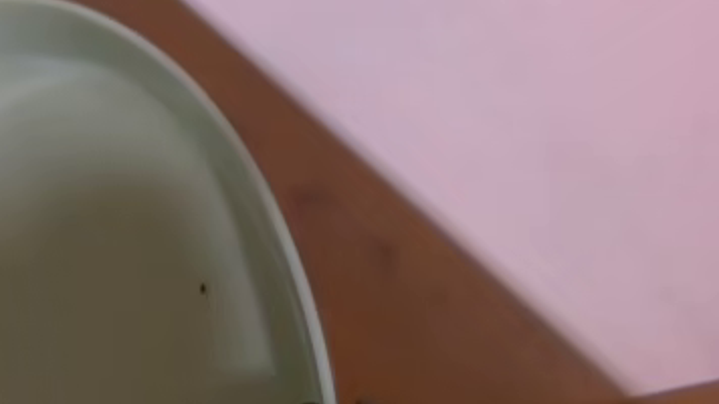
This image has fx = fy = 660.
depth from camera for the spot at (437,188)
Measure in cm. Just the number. 56.8
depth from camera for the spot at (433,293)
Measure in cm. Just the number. 55.6
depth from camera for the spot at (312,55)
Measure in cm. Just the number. 47.8
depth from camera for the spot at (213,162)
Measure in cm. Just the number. 10.5
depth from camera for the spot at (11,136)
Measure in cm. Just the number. 11.2
